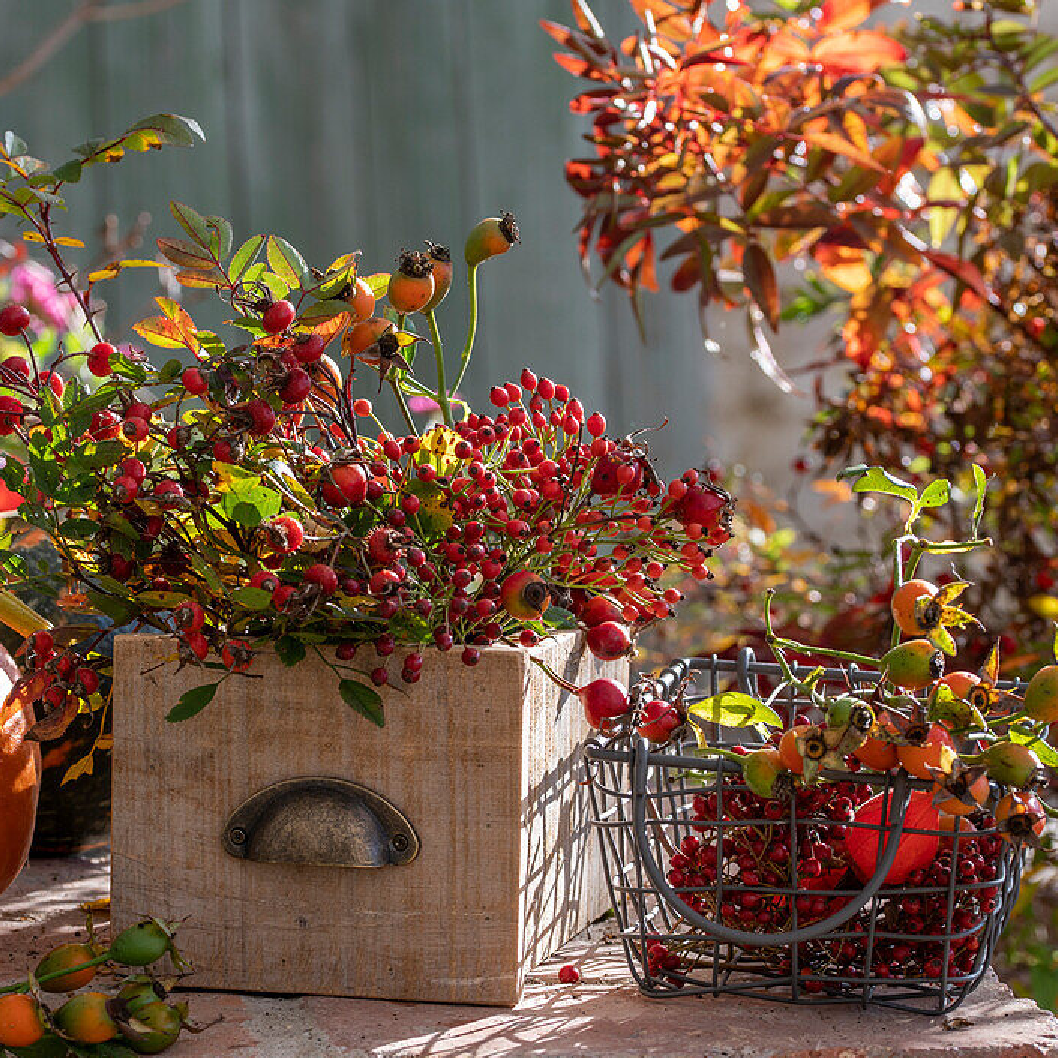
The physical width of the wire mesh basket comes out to 6.7 inches.
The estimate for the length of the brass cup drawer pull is 2.9 inches.
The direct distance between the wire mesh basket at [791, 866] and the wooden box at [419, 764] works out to 5.9 inches.
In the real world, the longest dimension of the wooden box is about 7.7 inches.
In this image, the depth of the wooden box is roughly 35.3 inches.
